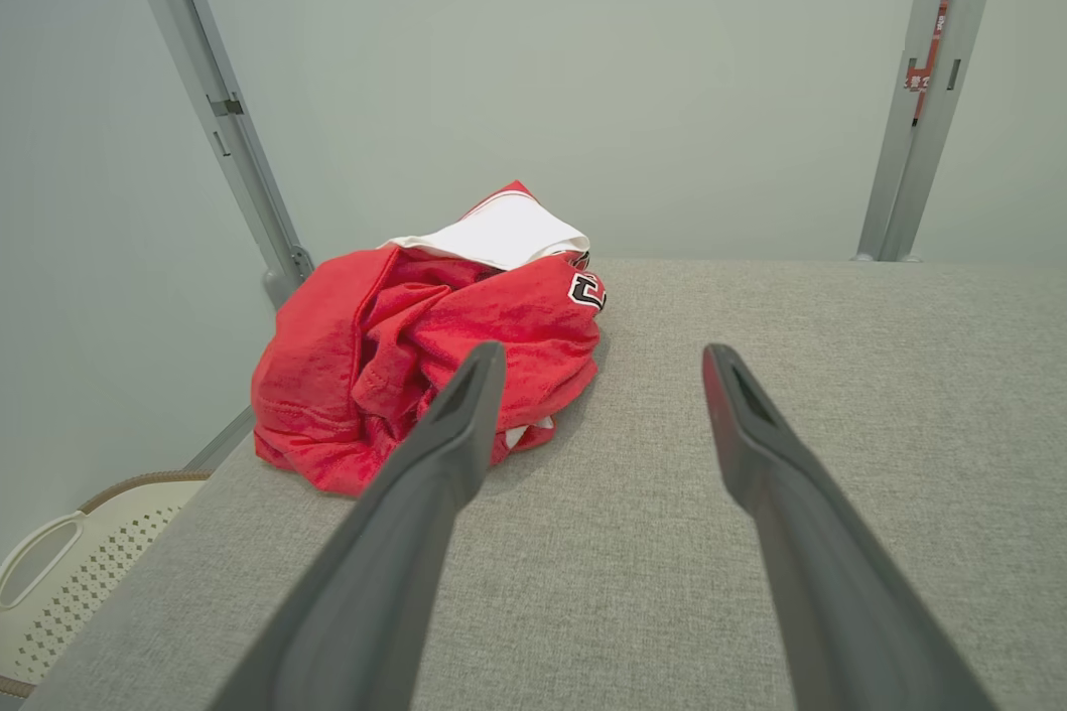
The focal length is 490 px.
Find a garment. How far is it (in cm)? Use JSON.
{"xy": [422, 349], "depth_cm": 25.3}
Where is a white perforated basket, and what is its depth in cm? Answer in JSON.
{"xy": [48, 579], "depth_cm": 48.9}
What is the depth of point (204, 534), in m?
0.261
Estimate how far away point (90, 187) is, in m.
0.527
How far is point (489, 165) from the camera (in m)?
0.748
